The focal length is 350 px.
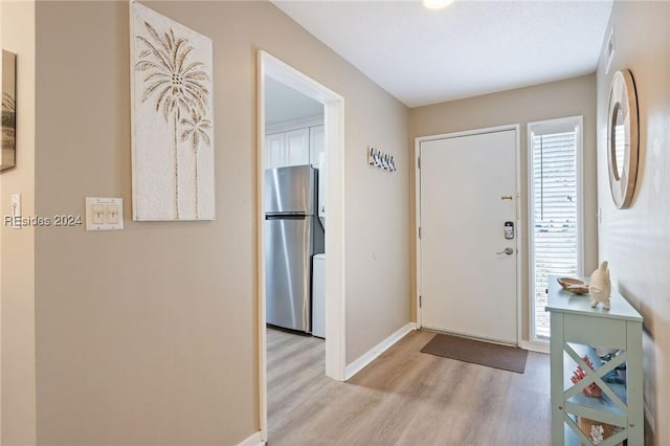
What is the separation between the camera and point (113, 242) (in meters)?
1.26

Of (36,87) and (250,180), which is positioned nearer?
(36,87)

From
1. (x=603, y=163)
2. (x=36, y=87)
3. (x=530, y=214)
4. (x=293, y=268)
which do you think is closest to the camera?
(x=36, y=87)

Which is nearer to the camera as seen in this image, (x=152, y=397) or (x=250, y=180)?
(x=152, y=397)

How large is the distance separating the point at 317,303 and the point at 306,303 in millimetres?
135

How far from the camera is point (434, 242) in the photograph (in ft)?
12.0

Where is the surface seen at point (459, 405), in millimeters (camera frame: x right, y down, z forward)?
(802, 1181, 2244)

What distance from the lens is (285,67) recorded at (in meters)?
2.06

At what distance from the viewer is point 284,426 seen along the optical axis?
204 centimetres

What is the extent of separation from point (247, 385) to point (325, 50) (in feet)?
7.18

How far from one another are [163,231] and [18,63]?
0.71 meters

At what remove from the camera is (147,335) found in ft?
4.50

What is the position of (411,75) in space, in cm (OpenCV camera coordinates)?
(66, -126, 297)

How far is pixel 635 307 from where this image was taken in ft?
5.23

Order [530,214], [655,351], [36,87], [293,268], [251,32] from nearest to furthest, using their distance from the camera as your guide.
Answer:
[36,87], [655,351], [251,32], [530,214], [293,268]

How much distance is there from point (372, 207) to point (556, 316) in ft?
5.70

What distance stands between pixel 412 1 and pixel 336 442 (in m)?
2.48

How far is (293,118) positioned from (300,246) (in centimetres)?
152

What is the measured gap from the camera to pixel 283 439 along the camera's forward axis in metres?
1.93

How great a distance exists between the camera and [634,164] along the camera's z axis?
1505 mm

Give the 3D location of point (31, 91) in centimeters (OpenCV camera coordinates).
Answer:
(-95, -41, 108)

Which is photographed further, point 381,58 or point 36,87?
point 381,58

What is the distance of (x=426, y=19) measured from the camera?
2119 mm
